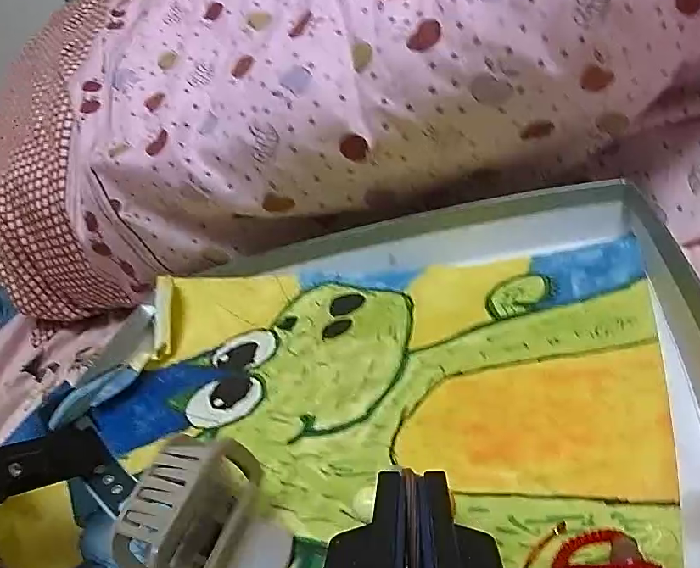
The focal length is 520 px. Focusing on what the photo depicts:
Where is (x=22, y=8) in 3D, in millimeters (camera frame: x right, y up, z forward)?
(-865, 744, 1025)

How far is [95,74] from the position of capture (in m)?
0.384

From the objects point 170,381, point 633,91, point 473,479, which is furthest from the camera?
point 170,381

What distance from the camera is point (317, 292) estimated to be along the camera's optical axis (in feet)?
1.131

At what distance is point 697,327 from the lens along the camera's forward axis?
0.169 meters

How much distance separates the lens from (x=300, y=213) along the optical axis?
1.100ft

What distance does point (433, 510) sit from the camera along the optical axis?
0.322 feet

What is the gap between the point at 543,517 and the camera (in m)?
0.152

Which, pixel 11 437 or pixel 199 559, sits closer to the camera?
pixel 199 559

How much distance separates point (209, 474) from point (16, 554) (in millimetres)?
163

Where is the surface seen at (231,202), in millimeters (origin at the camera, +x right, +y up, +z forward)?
(-77, 54, 330)

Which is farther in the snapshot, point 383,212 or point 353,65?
point 383,212

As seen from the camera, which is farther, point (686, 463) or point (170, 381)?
point (170, 381)

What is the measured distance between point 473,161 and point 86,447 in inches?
9.74

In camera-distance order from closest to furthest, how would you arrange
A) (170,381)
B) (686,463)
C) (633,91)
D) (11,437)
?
(686,463) → (633,91) → (11,437) → (170,381)

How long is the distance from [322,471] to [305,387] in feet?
0.211

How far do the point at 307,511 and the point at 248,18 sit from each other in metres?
0.318

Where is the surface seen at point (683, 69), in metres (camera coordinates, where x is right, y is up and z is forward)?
(0.175, 0.125, 0.226)

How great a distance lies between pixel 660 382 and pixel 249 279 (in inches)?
10.88

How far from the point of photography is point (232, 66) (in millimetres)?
319

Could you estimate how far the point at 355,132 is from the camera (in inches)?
11.03

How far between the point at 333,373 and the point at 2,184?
40.1cm

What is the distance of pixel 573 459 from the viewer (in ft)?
0.549
